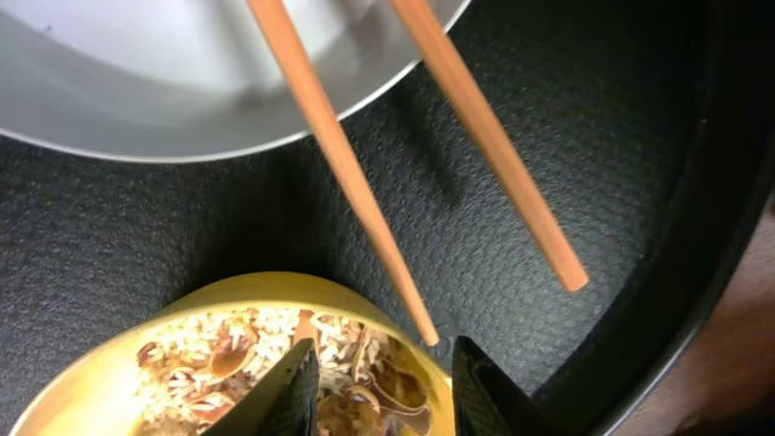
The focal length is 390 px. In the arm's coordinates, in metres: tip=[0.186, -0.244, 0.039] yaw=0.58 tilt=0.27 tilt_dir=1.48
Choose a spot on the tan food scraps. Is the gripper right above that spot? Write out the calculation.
Tan food scraps: at (206, 357)
Going straight down, the gripper lands at: (363, 281)
Offset right in the image ≈ -0.050 m
Offset up in the image ≈ -0.016 m
Image right, in the arm's axes = (cos(yaw), sin(yaw)) = (cos(0.58), sin(0.58)) = (0.836, 0.548)
Image up, in the arm's axes = (-sin(yaw), cos(yaw)) = (-0.548, 0.836)
Move = offset right * image right + offset up * image up = -0.050 * (0.836, 0.548) + (-0.016) * (-0.548, 0.836) = (-0.033, -0.041) m
Target = tip + move = (0.186, -0.244) + (-0.033, -0.041) = (0.153, -0.285) m
Distance to move = sqrt((-0.033)^2 + (-0.041)^2) = 0.053 m
Lined up (within 0.02 m)? 0.053 >= 0.02, so no
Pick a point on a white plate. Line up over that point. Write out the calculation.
White plate: at (182, 85)
Going straight down, the gripper lands at: (363, 281)
Offset right in the image ≈ -0.052 m
Offset up in the image ≈ 0.064 m
Image right, in the arm's axes = (cos(yaw), sin(yaw)) = (cos(0.58), sin(0.58)) = (0.836, 0.548)
Image up, in the arm's axes = (-sin(yaw), cos(yaw)) = (-0.548, 0.836)
Move = offset right * image right + offset up * image up = -0.052 * (0.836, 0.548) + 0.064 * (-0.548, 0.836) = (-0.079, 0.025) m
Target = tip + move = (0.186, -0.244) + (-0.079, 0.025) = (0.107, -0.219) m
Distance to move = sqrt((-0.079)^2 + 0.025^2) = 0.083 m
Lined up before moving (within 0.02 m)? 0.083 >= 0.02, so no
